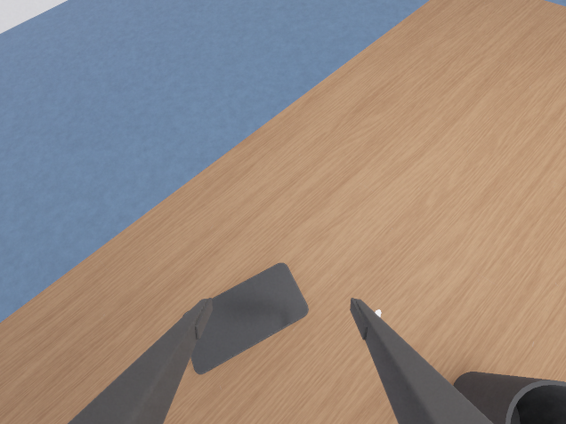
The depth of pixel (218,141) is 159.4 cm.
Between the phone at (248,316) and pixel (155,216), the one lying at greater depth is pixel (155,216).
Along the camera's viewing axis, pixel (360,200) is 35.1 cm out.
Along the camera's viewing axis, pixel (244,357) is 28.3 cm out.
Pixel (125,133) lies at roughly 172.5 cm from the camera.
